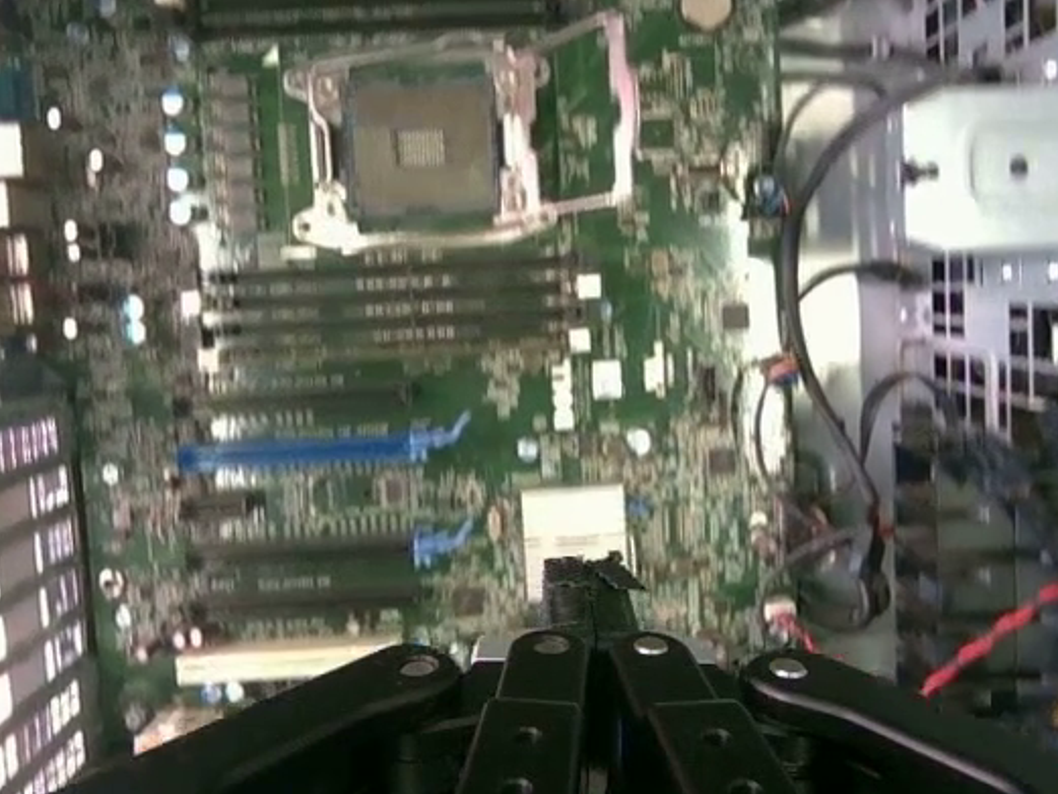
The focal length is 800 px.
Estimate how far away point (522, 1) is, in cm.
30.6
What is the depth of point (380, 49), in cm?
30.7
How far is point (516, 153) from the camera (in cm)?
30.8
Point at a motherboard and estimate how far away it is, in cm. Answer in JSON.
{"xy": [411, 293], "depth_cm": 31.2}
